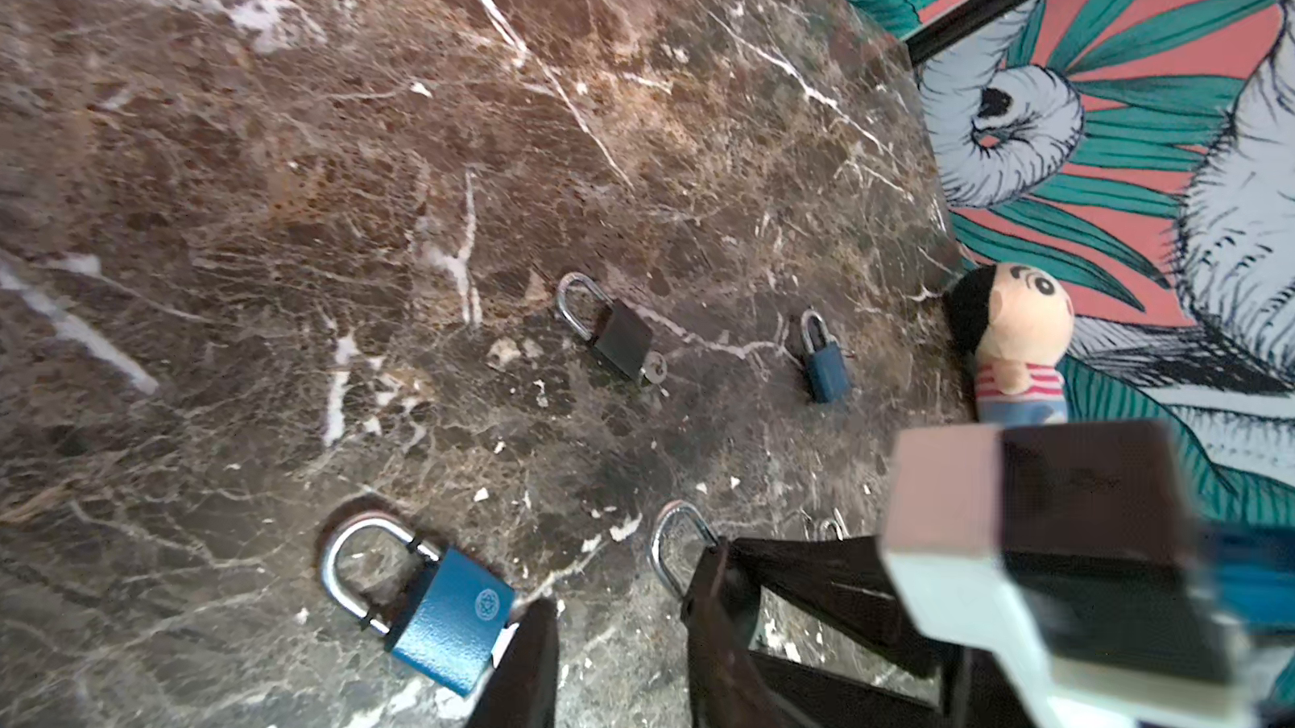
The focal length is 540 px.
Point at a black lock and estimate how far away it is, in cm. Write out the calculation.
Location: (623, 344)
Edge pixels: (561, 279), (661, 379)
Apparent size = √((661 − 561)² + (379 − 279)²) = 141 px
Real size ≈ 7.7 cm
Depth = focal length × real size / apparent size = 540 × 7.7 / 141 = 29.5 cm
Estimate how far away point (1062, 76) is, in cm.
63.8
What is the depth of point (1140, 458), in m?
0.088
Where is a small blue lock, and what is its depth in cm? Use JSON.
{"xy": [451, 622], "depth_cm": 19.7}
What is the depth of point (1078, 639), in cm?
9.2
